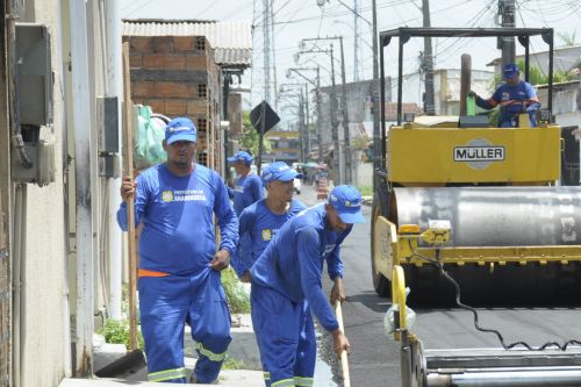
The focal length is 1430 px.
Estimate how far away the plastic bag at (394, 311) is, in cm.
684.0
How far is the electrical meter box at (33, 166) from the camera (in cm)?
610.9
